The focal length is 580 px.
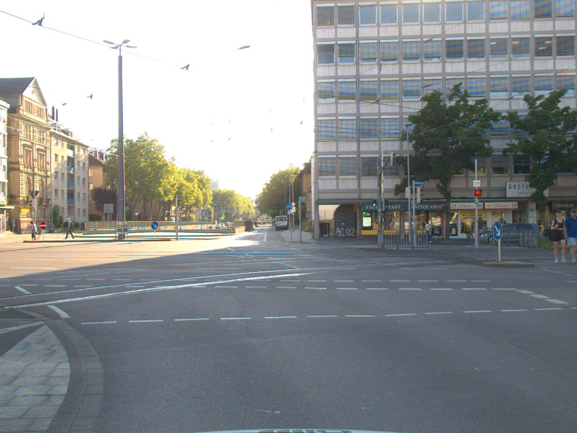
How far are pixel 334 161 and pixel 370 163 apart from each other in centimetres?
311

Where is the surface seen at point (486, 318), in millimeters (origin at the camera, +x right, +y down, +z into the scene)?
(3149, 1538, 9364)

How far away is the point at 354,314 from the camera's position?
32.2 feet

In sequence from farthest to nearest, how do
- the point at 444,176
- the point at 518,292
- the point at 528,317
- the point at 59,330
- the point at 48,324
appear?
1. the point at 444,176
2. the point at 518,292
3. the point at 528,317
4. the point at 48,324
5. the point at 59,330

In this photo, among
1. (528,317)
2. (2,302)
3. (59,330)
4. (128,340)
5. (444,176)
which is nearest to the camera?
(128,340)

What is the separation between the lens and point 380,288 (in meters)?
13.2

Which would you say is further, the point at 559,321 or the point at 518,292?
the point at 518,292

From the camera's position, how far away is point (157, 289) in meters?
13.0

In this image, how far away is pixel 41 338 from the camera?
7.46 meters

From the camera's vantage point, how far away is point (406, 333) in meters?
8.03

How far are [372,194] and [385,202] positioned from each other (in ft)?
6.31

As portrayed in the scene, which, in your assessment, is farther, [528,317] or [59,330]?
[528,317]

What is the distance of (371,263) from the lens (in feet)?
67.7

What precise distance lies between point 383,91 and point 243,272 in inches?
1398

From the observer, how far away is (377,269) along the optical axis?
18182 millimetres

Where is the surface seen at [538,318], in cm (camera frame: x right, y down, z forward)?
(399, 154, 938)

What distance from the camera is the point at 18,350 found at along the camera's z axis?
6708 mm

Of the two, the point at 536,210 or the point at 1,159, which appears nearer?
the point at 536,210

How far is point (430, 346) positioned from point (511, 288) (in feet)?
21.9

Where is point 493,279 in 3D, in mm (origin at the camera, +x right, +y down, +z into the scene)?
(5180, 1522, 14868)

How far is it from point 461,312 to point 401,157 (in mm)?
39434

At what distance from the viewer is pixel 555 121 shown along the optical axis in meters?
42.4

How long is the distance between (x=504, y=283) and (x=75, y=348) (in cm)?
1043
